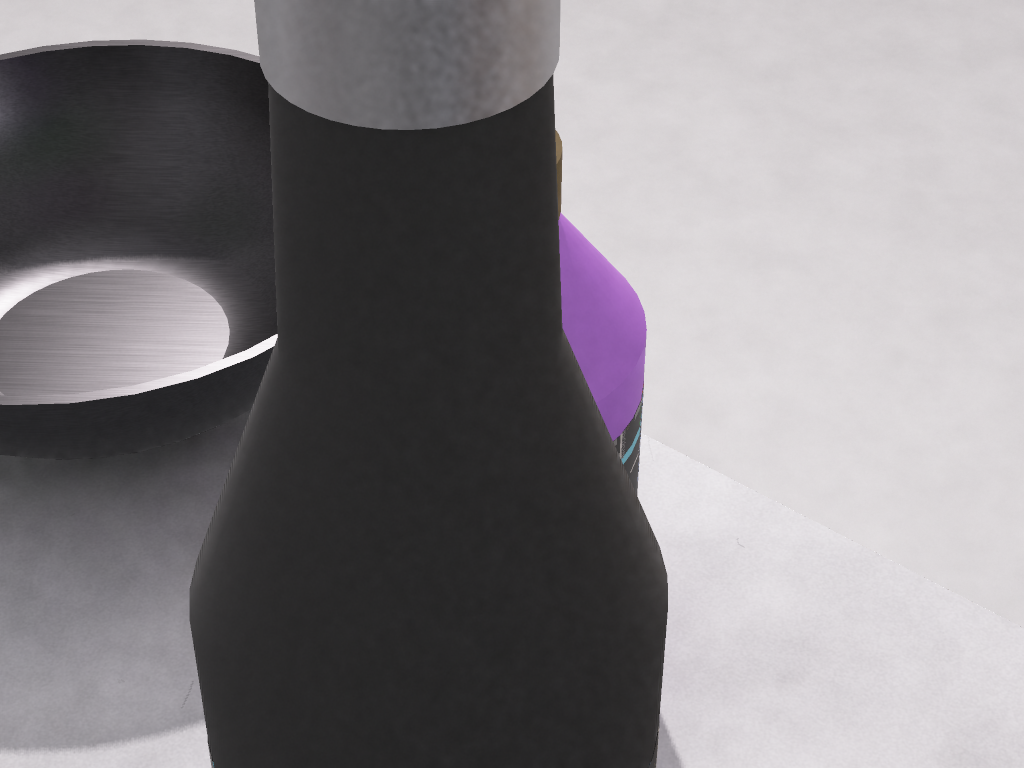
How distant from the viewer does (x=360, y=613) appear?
0.689ft

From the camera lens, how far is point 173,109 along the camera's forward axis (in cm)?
52.5

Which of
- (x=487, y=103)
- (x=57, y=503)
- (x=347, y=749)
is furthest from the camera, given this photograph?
(x=57, y=503)

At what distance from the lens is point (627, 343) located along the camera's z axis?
13.75 inches

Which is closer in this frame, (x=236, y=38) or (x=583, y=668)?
(x=583, y=668)

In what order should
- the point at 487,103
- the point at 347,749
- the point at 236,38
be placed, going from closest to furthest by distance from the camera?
the point at 487,103
the point at 347,749
the point at 236,38

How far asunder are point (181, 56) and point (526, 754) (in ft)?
1.12

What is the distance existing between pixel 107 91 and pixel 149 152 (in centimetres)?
2.0

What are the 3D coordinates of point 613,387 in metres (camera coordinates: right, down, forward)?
(0.018, 0.001, 0.344)

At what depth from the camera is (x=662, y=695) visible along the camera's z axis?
40.5 cm

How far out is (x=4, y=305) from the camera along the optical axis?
19.78 inches

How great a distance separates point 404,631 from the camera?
0.689ft

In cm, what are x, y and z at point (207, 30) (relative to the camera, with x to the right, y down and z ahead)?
(-29.7, -34.4, 185.4)

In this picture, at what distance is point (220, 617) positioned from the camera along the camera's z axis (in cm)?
22.4

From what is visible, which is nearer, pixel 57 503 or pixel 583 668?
pixel 583 668

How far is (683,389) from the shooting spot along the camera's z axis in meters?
1.44

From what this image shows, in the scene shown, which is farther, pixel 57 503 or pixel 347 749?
pixel 57 503

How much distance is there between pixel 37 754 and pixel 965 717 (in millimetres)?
194

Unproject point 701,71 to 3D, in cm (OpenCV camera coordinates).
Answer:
(17.9, -29.5, 179.6)

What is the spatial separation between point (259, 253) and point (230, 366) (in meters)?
0.10

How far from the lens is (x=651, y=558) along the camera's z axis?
0.764ft

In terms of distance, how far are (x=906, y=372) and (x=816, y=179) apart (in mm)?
267

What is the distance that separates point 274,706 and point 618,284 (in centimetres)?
15.5
